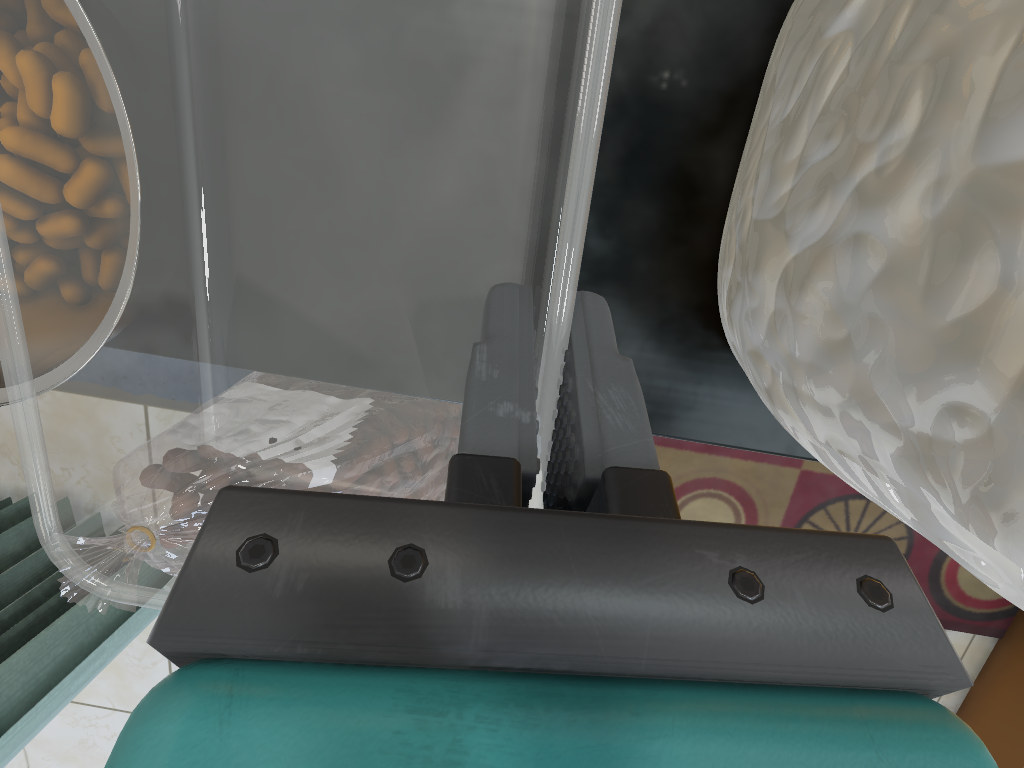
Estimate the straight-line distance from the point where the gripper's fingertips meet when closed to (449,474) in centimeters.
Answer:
6.1

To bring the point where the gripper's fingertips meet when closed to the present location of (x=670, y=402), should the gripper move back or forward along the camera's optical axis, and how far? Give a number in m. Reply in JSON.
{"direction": "forward", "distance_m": 0.151}

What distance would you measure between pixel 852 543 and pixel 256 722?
0.252ft

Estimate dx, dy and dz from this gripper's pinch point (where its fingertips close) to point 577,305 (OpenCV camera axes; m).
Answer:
(0.008, -0.008, -0.018)

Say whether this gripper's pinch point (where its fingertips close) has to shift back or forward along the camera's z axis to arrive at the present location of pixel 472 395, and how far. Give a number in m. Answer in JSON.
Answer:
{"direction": "back", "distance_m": 0.041}

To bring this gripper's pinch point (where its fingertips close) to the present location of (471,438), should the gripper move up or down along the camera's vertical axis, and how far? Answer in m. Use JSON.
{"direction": "down", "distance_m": 0.019}

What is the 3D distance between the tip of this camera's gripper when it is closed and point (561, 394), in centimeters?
2.7

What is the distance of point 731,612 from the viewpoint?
0.062 meters

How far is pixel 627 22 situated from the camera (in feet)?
0.750

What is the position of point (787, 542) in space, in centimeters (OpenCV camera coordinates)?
(3.8, 2.2, 7.0)

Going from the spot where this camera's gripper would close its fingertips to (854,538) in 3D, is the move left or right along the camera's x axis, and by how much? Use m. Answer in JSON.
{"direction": "right", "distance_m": 0.043}

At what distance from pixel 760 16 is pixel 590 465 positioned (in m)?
0.248

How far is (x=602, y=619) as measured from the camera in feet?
0.194

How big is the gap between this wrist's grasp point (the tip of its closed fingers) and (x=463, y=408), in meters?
0.047

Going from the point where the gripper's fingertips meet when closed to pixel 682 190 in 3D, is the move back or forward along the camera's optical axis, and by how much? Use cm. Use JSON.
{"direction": "forward", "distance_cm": 11.8}

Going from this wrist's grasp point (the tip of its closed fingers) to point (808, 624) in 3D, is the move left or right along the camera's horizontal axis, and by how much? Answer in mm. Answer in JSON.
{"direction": "right", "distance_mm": 30}

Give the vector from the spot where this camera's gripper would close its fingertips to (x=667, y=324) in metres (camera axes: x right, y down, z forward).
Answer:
(0.077, -0.022, 0.138)

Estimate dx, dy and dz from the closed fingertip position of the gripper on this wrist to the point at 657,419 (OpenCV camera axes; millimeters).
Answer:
(77, 30, 155)

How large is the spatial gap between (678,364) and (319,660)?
25.1 centimetres

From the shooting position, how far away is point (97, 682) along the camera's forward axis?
0.864 m
